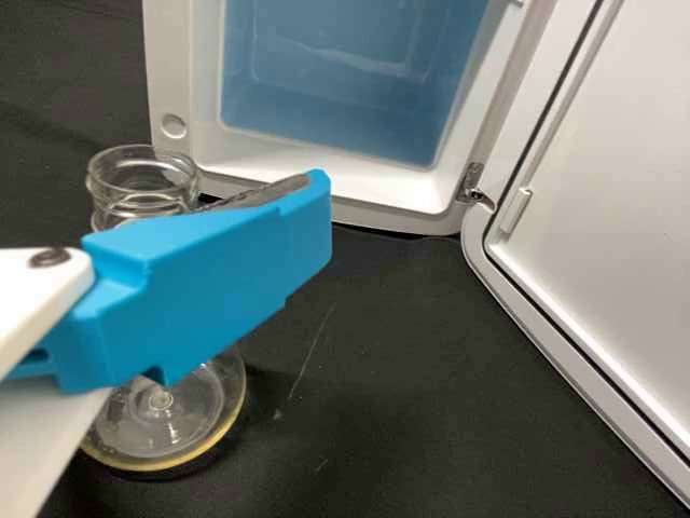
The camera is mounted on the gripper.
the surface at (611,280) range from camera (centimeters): 27.3
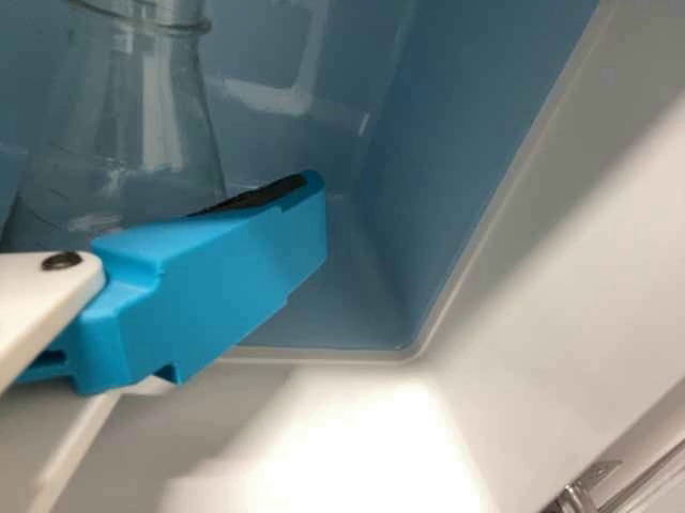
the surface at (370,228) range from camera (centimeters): 25.7
